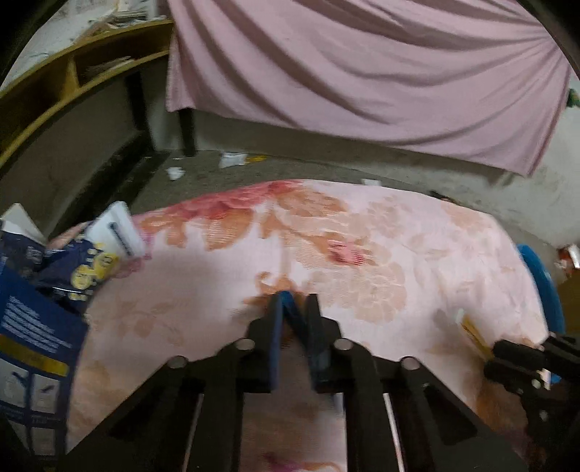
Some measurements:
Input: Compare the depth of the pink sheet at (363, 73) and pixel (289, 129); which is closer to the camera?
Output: The pink sheet at (363, 73)
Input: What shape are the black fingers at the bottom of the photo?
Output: Long and thin
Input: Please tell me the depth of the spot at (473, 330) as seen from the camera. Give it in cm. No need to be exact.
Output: 10 centimetres
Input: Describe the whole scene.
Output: A pale pink surface with a floral pattern fills the middle of the view, with plain pink fabric hanging behind it. Blue packaging with white and yellow parts is on the left, and a wooden shelf is in the upper left corner. Black gripper parts show at the bottom, and another black mechanical part is at the right edge.
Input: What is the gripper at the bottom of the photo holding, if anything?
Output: Nothing that can be clearly seen
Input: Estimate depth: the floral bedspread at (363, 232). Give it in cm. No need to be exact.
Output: 13 centimetres
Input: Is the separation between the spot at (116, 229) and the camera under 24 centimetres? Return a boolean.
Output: True
